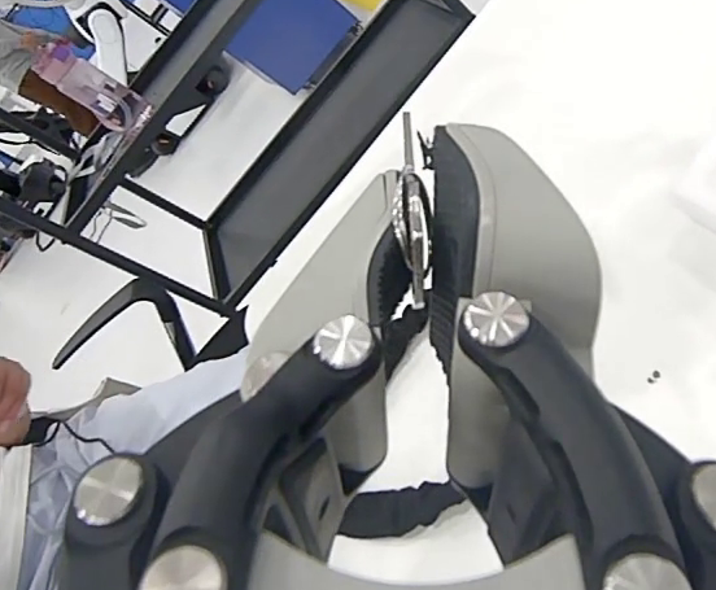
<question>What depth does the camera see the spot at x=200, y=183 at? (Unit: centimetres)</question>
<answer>The spot at x=200, y=183 sits about 291.4 centimetres away.</answer>
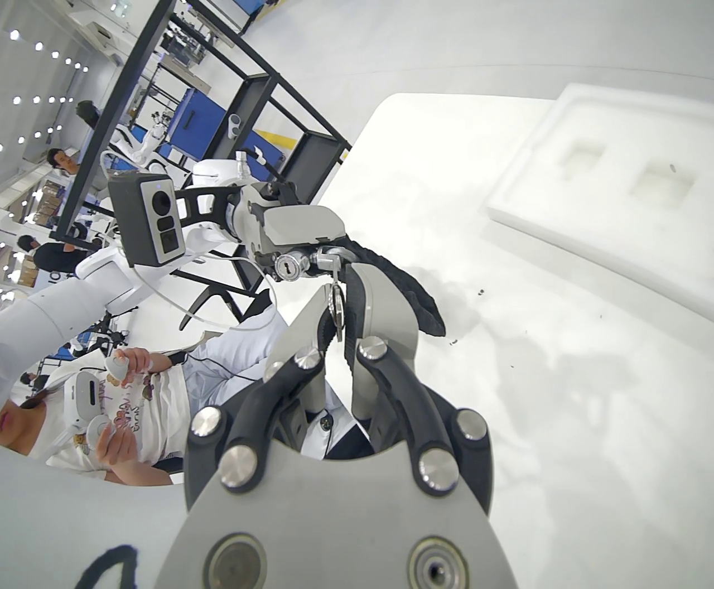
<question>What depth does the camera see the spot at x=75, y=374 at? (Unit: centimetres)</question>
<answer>The spot at x=75, y=374 sits about 63.7 centimetres away.</answer>
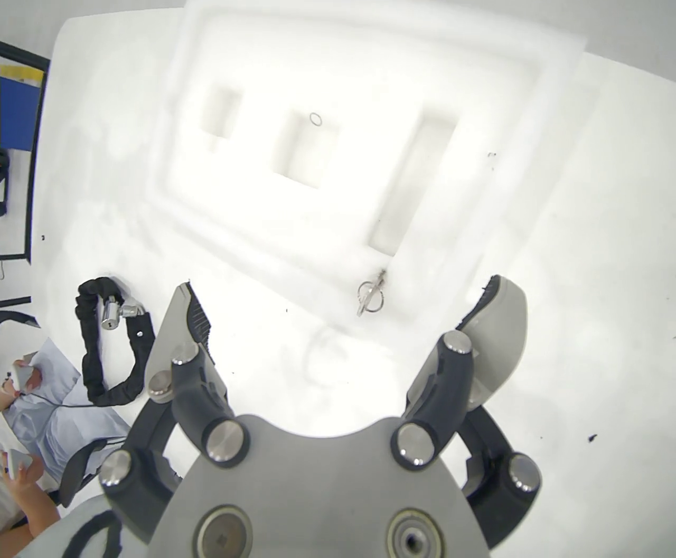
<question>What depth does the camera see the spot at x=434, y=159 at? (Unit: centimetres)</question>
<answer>The spot at x=434, y=159 sits about 16.0 centimetres away.</answer>
